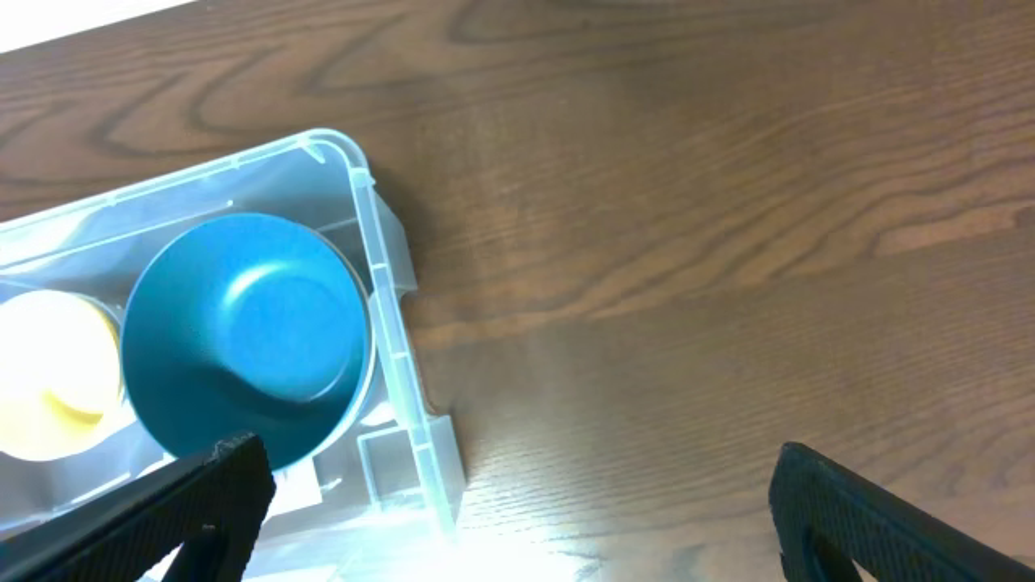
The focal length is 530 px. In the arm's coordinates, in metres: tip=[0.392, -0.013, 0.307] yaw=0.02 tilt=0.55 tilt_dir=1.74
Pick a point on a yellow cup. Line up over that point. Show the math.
Yellow cup: pixel (59, 332)
Going straight down, the gripper lands at: (553, 379)
Gap right in the image ≈ -0.359 m
Gap up in the image ≈ 0.034 m
Image right, in the arm's axes = (cos(yaw), sin(yaw)) = (cos(0.02), sin(0.02)) = (1.000, 0.020)
Image up, in the arm's axes = (-sin(yaw), cos(yaw)) = (-0.020, 1.000)
Move = gap right × image right + gap up × image up = -0.359 × (1.000, 0.020) + 0.034 × (-0.020, 1.000) = (-0.360, 0.027) m
New position = tip + move = (0.392, -0.013) + (-0.360, 0.027) = (0.032, 0.014) m
Length of the move = √((-0.360)² + 0.027²) = 0.361 m
Already lined up (within 0.02 m)? 0.361 ≥ 0.02, so no
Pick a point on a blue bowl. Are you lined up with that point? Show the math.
Blue bowl: pixel (249, 337)
Going straight down, the gripper lands at: (553, 379)
Gap right in the image ≈ -0.227 m
Gap up in the image ≈ 0.032 m
Image right, in the arm's axes = (cos(yaw), sin(yaw)) = (cos(0.02), sin(0.02)) = (1.000, 0.020)
Image up, in the arm's axes = (-sin(yaw), cos(yaw)) = (-0.020, 1.000)
Move = gap right × image right + gap up × image up = -0.227 × (1.000, 0.020) + 0.032 × (-0.020, 1.000) = (-0.228, 0.027) m
New position = tip + move = (0.392, -0.013) + (-0.228, 0.027) = (0.164, 0.014) m
Length of the move = √((-0.228)² + 0.027²) = 0.230 m
Lined up (within 0.02 m)? 0.230 ≥ 0.02, so no
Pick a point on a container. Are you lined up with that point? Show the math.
Container: pixel (364, 508)
Going straight down, the gripper lands at: (553, 379)
Gap right in the image ≈ -0.149 m
Gap up in the image ≈ -0.102 m
Image right, in the arm's axes = (cos(yaw), sin(yaw)) = (cos(0.02), sin(0.02)) = (1.000, 0.020)
Image up, in the arm's axes = (-sin(yaw), cos(yaw)) = (-0.020, 1.000)
Move = gap right × image right + gap up × image up = -0.149 × (1.000, 0.020) + (-0.102) × (-0.020, 1.000) = (-0.147, -0.105) m
New position = tip + move = (0.392, -0.013) + (-0.147, -0.105) = (0.245, -0.118) m
Length of the move = √((-0.147)² + (-0.105)²) = 0.181 m
Lined up (within 0.02 m)? 0.181 ≥ 0.02, so no
